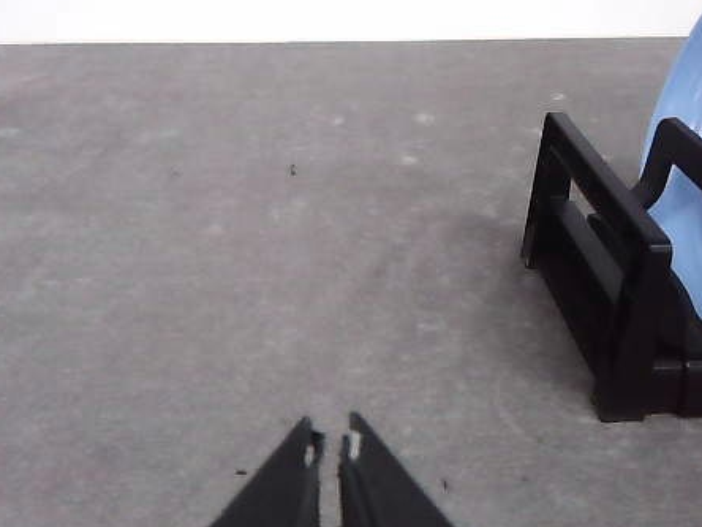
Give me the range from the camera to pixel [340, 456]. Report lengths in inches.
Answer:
Approx. 4.3 inches
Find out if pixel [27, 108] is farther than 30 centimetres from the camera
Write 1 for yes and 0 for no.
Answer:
1
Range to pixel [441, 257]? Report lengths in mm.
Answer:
Approx. 380 millimetres
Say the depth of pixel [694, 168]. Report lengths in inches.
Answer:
Approx. 12.2 inches
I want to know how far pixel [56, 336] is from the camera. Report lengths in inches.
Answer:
Approx. 12.8 inches
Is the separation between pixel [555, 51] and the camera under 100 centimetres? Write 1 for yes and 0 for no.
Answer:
1
